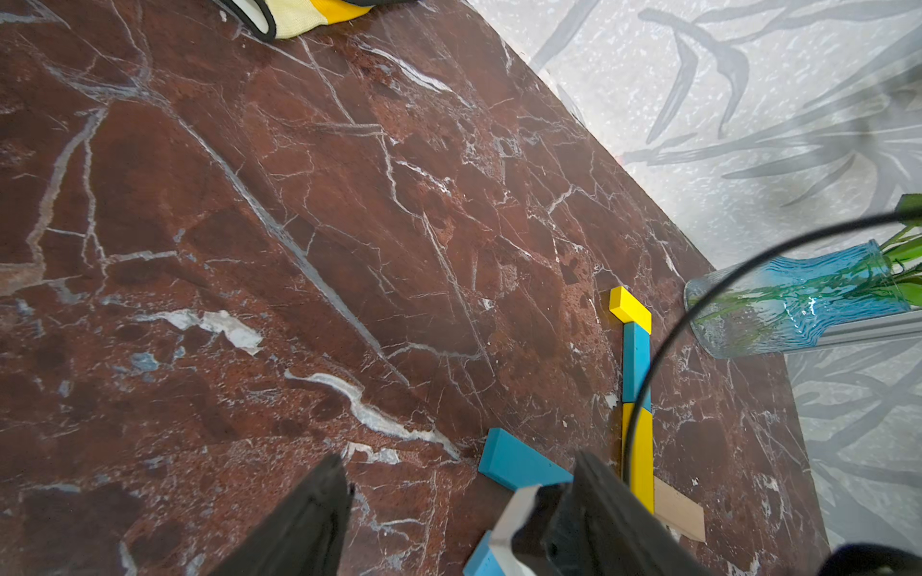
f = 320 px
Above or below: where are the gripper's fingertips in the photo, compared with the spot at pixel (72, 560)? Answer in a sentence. The gripper's fingertips appear above the spot at pixel (72, 560) in the photo.
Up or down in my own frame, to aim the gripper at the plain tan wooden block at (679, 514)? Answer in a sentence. In the gripper frame, the vertical direction toward the plain tan wooden block at (679, 514) is down.
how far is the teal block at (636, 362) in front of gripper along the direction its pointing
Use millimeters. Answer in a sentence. The axial distance from the jaws to the teal block at (636, 362) is 221 mm.
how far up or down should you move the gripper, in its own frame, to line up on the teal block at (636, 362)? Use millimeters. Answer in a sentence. The up/down offset of the teal block at (636, 362) from the tool axis, in gripper coordinates, is 143 mm down.
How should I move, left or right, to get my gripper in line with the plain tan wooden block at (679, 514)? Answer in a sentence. For alignment with the plain tan wooden block at (679, 514), the direction of travel is right.
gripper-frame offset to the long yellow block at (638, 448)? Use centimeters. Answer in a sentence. In the end effector's own frame, reaching the long yellow block at (638, 448) takes a move of 17.6 cm right, 18.6 cm down and 15.1 cm forward.
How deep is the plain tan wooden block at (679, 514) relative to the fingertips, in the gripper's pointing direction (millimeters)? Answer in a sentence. The forward distance from the fingertips along the tool axis to the plain tan wooden block at (679, 514) is 127 mm.
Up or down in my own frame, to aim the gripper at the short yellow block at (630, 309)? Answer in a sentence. To aim directly at the short yellow block at (630, 309), the end effector must shift, in its own frame, down.
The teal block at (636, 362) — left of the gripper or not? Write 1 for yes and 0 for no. 0
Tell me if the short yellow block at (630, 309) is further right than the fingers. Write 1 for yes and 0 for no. 1
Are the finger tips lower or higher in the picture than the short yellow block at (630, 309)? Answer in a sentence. The finger tips are lower in the picture.
